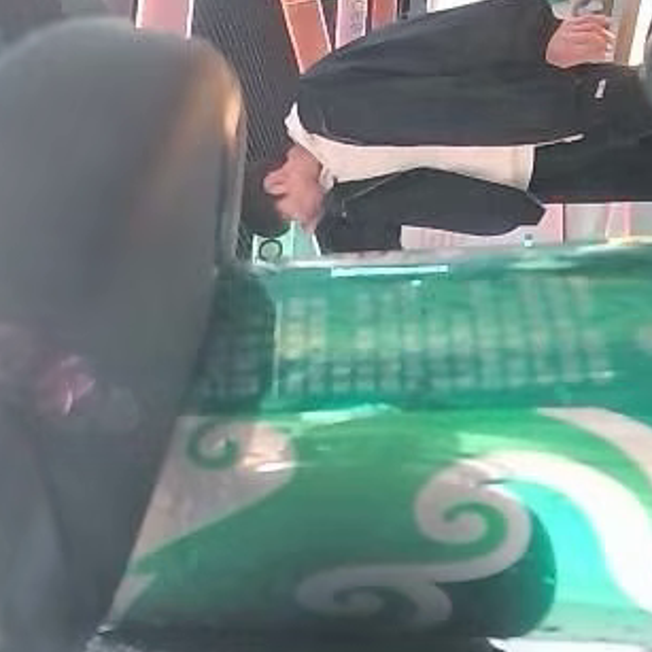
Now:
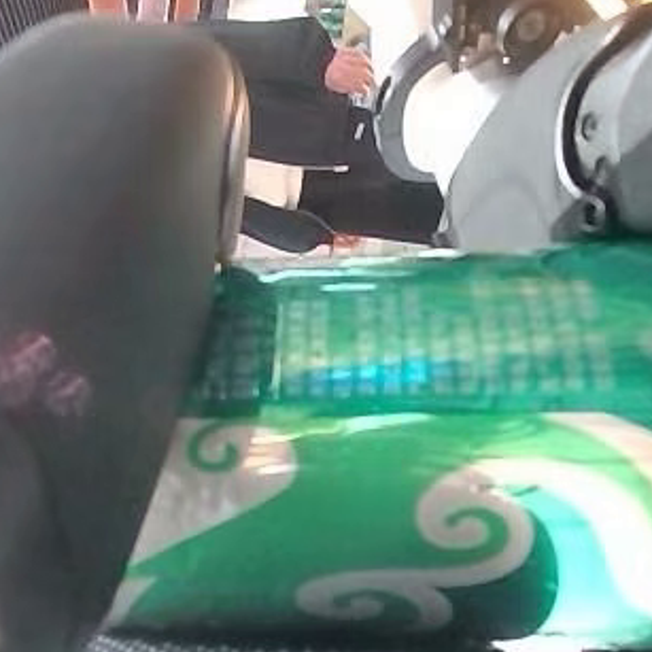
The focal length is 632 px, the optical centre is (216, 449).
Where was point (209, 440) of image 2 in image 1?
moved
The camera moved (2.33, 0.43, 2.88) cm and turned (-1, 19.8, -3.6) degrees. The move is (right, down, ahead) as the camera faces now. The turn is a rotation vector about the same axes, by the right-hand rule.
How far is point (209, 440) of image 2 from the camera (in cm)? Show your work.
In image 1: it moved, so can't triangulate
Estimated depth ~ 6.7 cm
